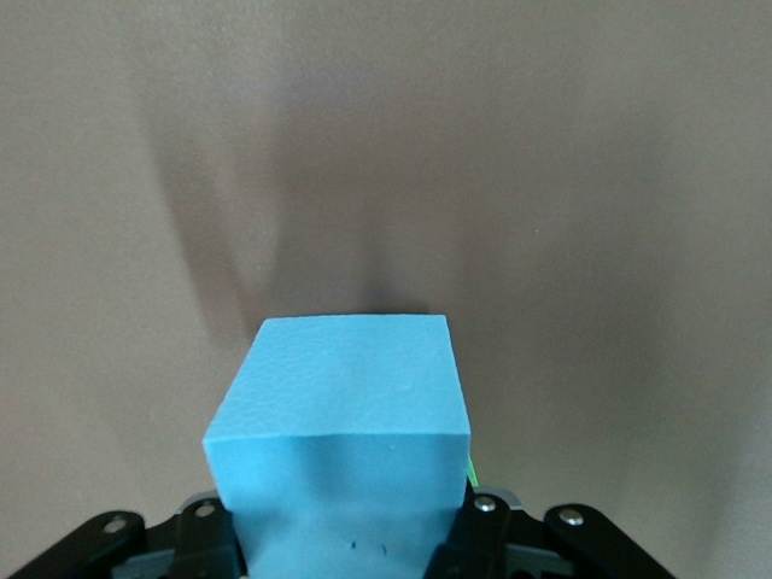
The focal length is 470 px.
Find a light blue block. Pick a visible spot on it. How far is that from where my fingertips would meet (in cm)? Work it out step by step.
Where the fingertips would meet: pixel (358, 461), depth ~ 16.4 cm
Light blue block: pixel (335, 440), depth ~ 9.8 cm
Forward = object depth - fingertip depth = 9.8 - 16.4 = -6.6 cm
Right of the fingertips ~ 0.0 cm
Down from the fingertips ~ -2.8 cm
Straight-line distance = sqrt(forward**2 + right**2 + down**2) = sqrt((-6.6)**2 + 0.0**2 + (-2.8)**2) = 7.2 cm
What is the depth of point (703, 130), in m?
0.136
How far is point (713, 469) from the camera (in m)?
0.195
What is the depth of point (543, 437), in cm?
18.3
